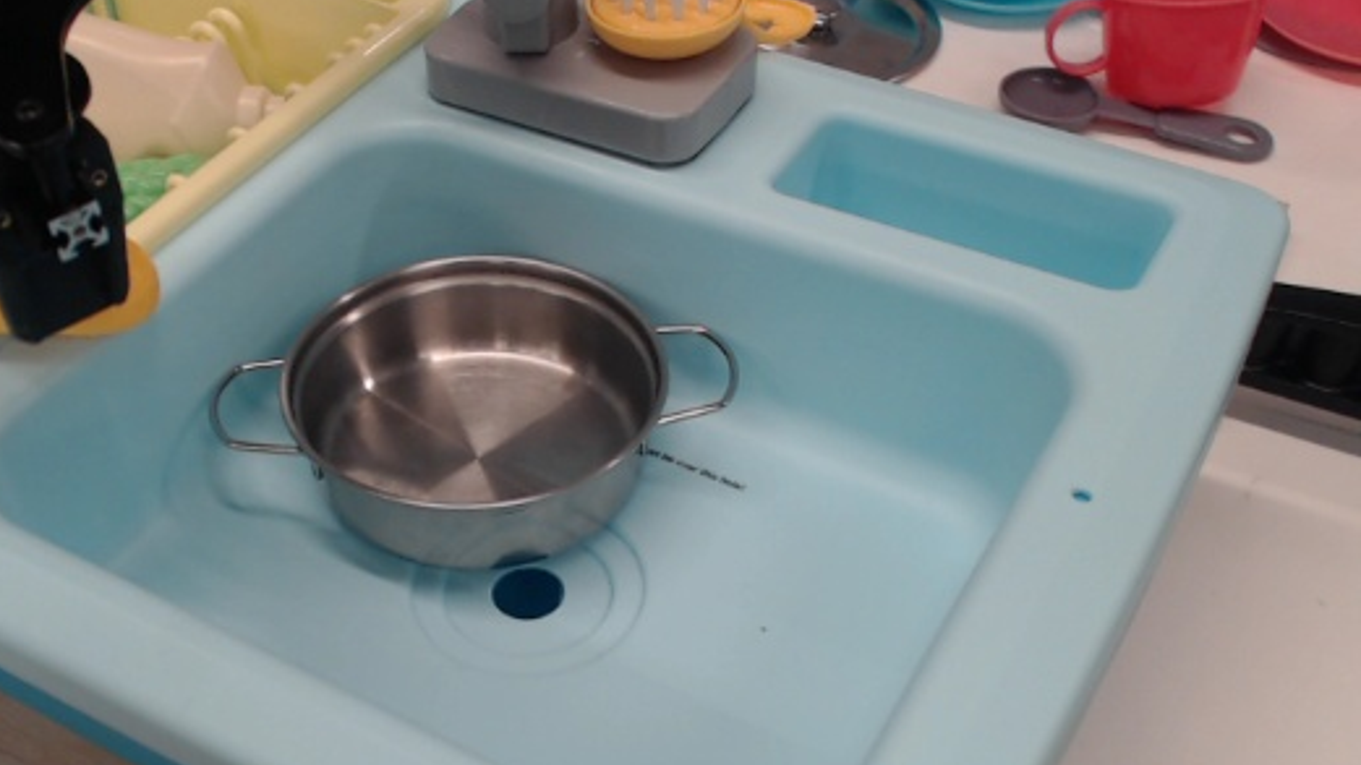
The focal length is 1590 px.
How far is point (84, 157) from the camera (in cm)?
29.7
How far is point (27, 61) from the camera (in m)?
0.287
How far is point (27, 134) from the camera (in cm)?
27.5
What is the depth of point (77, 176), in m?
0.298
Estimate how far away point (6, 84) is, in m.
0.283
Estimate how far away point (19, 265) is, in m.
0.304
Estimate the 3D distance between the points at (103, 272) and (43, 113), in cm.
5.6
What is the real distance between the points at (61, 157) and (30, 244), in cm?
2.2
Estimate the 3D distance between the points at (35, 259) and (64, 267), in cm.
0.7
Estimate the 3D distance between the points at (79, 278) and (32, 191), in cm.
3.7
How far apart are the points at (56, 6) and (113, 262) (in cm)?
5.3
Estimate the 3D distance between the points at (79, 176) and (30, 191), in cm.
1.0
